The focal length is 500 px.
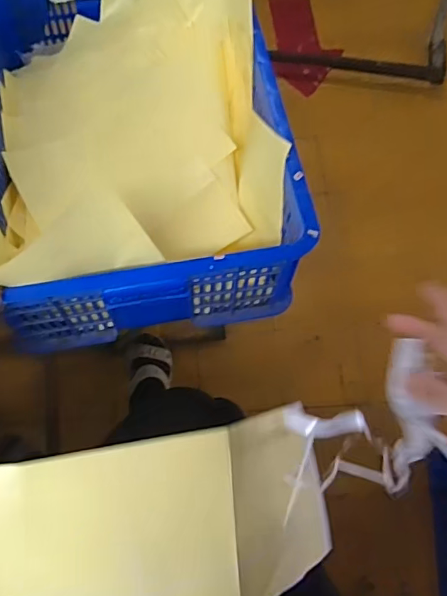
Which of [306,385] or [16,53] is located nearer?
[16,53]

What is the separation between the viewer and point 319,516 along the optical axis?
0.528m

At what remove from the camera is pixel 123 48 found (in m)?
0.848

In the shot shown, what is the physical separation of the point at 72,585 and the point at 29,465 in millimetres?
93

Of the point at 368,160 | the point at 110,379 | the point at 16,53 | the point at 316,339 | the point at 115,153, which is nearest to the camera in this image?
the point at 115,153

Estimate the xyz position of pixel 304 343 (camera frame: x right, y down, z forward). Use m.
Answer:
(0.189, 0.110, 1.232)

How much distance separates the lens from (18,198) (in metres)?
0.731

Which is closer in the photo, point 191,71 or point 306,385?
point 191,71

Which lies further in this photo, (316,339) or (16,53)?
(316,339)

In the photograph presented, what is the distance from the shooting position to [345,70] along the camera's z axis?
156.1cm

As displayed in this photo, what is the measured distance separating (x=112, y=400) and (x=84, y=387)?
68mm

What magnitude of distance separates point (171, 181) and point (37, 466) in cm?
51.7

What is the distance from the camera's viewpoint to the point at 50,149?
0.775 m

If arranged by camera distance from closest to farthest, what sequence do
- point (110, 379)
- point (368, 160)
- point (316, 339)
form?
point (110, 379), point (316, 339), point (368, 160)

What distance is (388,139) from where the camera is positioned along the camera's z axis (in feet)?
5.133

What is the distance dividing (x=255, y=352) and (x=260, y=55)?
2.319ft

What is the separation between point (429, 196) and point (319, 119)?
0.391m

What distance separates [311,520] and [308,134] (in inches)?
49.81

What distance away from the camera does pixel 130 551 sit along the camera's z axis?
35.9cm

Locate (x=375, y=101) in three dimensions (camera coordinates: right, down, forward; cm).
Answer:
(45.4, -59.4, 159.2)

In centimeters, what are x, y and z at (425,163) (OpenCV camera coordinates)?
(57.4, -38.6, 152.1)

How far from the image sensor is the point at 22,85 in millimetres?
812

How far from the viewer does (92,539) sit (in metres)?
0.346
